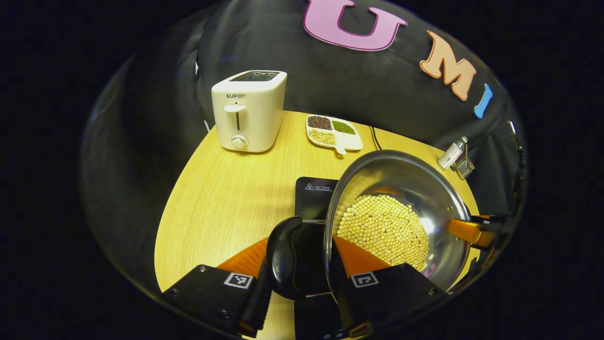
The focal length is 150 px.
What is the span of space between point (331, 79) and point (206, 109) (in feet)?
1.40

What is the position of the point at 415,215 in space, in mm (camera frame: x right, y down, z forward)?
(192, 79, 195)

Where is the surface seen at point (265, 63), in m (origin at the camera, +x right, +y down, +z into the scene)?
(-0.100, -0.345, 0.295)

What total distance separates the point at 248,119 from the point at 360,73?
346mm

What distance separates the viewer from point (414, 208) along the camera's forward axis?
0.662 ft

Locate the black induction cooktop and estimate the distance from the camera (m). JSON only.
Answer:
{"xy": [314, 196], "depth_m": 0.224}

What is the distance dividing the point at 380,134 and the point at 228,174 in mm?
479

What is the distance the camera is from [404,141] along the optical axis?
478 mm

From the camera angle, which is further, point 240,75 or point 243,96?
point 240,75

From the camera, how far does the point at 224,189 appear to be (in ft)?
0.77

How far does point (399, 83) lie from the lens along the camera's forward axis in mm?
309

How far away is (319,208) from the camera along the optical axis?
0.21m

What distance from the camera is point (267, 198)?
23.9 cm

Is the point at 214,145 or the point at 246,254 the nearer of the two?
the point at 246,254

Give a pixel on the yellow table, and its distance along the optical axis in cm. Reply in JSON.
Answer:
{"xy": [226, 199], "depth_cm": 22.4}

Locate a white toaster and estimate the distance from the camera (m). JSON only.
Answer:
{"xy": [247, 111], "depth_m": 0.212}

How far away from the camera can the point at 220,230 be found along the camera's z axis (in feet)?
0.61

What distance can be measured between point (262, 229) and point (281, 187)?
3.49 inches

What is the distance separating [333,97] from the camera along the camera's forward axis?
396 mm

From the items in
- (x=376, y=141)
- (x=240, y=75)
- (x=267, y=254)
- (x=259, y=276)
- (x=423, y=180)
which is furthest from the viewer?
(x=376, y=141)

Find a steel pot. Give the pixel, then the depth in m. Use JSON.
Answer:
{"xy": [401, 172], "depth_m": 0.191}
